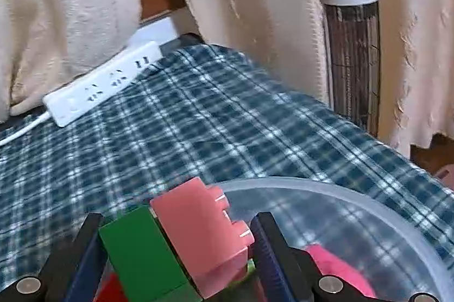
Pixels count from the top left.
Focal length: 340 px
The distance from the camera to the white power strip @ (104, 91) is 18.5 inches.
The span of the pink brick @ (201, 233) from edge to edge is 0.8 inches.
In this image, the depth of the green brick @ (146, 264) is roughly 3.8 inches.
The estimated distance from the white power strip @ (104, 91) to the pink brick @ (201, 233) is 15.7 inches.
